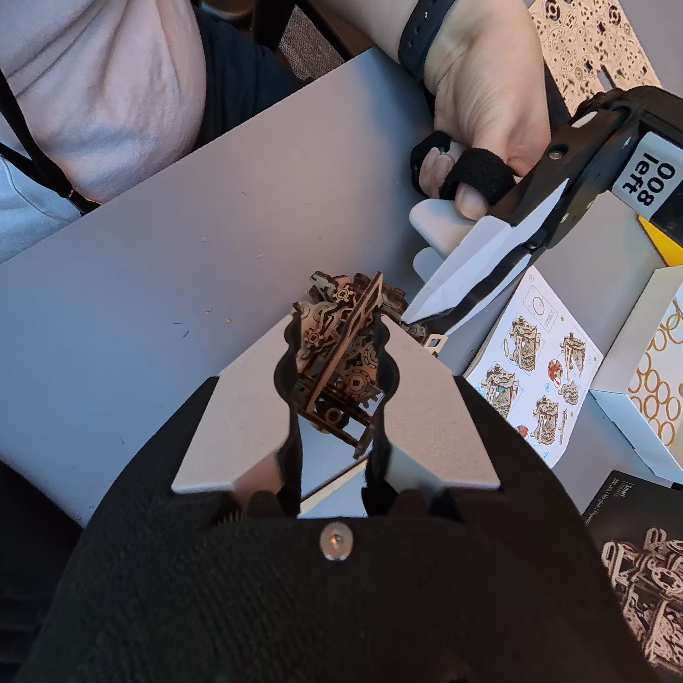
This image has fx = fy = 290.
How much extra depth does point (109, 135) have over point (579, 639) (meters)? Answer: 0.154
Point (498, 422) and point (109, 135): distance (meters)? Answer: 0.281
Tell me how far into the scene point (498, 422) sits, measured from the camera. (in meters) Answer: 0.077
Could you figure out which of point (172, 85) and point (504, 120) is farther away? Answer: point (172, 85)
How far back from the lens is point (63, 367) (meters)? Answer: 0.160
